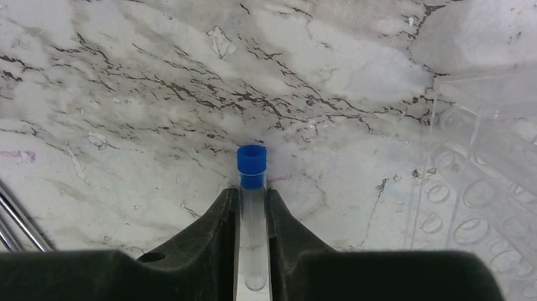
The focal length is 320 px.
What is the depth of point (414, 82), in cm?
13.0
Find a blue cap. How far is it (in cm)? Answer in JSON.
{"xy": [250, 153], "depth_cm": 13.9}
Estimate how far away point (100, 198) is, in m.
0.151
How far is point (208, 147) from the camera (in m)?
0.141
